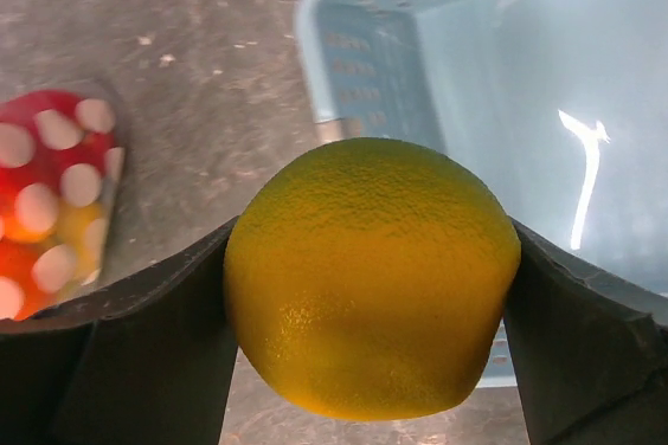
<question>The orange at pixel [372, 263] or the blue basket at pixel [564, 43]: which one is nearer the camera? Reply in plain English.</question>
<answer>The nearer one is the orange.</answer>
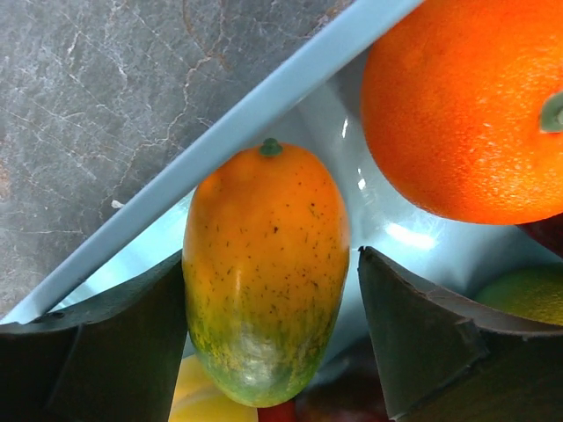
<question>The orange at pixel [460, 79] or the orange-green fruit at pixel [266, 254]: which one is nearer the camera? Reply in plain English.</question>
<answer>The nearer one is the orange.</answer>
